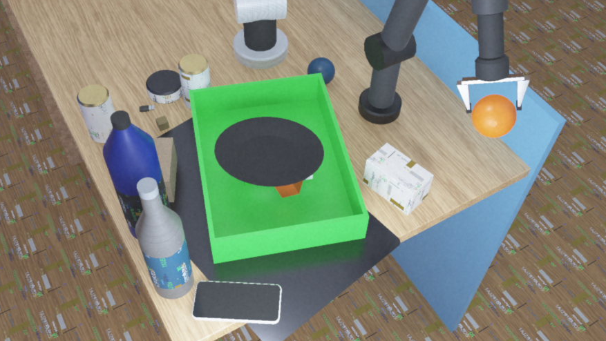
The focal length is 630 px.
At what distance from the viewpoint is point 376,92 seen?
138.8 cm

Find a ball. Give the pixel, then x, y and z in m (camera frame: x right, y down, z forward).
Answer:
[322,68], at (0.045, -0.237, 1.459)

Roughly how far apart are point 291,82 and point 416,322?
3.340 ft

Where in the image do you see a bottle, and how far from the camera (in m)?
[163,244], 1.010 m

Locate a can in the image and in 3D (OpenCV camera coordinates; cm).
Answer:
[96, 111], at (-42.7, -12.2, 129.9)

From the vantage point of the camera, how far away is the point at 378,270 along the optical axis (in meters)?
2.164

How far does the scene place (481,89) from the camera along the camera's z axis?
1412 millimetres

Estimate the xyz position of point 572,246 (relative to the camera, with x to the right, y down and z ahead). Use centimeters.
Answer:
(96.2, 27.0, 224.7)

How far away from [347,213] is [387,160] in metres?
0.135

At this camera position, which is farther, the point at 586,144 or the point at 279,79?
the point at 586,144

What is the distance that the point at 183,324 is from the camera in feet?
3.699

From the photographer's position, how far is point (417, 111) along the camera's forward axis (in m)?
1.466

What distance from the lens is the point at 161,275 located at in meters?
1.086

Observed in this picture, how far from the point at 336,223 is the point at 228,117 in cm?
40.7

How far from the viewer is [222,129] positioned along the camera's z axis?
1411mm

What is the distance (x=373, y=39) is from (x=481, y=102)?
30.1 centimetres

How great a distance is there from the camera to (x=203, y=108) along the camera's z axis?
4.680 feet

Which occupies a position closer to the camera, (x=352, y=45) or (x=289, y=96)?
(x=289, y=96)

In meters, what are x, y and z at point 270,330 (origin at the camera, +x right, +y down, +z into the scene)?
(-0.058, 0.287, 1.124)

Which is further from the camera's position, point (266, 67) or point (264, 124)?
point (266, 67)
